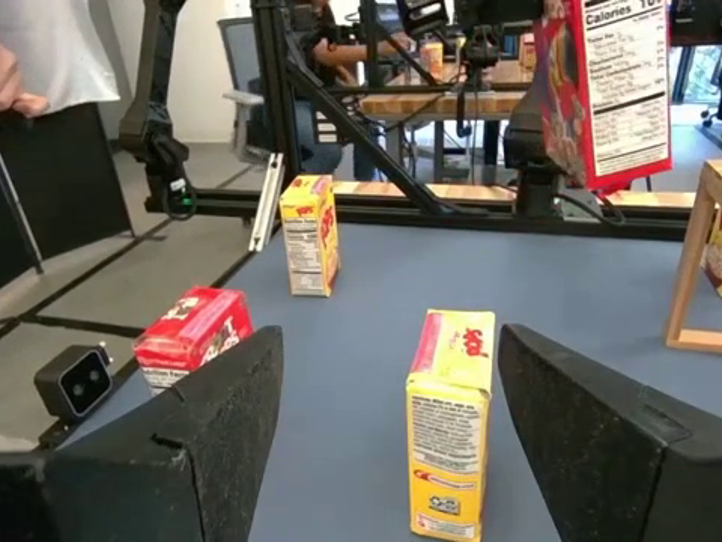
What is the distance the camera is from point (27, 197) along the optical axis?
248.6 cm

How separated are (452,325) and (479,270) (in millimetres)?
323

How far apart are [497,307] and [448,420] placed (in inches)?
11.35

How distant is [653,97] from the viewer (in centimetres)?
22.2

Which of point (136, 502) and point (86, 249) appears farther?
point (86, 249)

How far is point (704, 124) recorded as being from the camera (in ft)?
12.325

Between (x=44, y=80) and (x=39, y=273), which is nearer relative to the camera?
(x=44, y=80)

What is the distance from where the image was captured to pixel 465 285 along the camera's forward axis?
56.4cm

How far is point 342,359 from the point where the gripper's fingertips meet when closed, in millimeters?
361

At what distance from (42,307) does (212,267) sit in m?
0.801

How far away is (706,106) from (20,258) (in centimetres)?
484.0

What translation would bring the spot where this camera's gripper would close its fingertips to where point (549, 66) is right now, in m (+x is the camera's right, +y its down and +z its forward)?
(0.103, -0.139, 0.177)

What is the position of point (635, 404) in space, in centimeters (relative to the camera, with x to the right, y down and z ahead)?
(3.9, 1.9, 6.9)

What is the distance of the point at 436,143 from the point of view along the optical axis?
114.01 inches

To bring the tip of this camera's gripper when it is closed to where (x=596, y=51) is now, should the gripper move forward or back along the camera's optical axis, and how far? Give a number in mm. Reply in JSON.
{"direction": "forward", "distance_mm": 112}

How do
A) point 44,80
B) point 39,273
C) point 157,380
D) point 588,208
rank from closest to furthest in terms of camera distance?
point 157,380 → point 588,208 → point 44,80 → point 39,273

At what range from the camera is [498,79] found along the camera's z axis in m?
1.792

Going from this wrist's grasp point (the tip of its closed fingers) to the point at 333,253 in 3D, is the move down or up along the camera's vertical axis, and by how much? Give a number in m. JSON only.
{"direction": "up", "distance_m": 0.038}

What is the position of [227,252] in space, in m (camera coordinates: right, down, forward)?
(-0.729, -0.104, 2.637)

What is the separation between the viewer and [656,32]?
0.213 meters

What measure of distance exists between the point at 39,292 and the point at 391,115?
1966 mm

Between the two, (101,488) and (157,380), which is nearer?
(101,488)

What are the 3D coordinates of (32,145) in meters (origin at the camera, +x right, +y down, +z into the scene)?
(-1.684, -0.643, 2.427)

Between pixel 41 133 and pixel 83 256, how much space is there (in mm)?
691

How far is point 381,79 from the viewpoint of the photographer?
6.129 feet

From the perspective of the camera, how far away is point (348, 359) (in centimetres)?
46.3

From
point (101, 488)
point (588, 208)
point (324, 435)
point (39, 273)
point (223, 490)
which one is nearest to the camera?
point (101, 488)
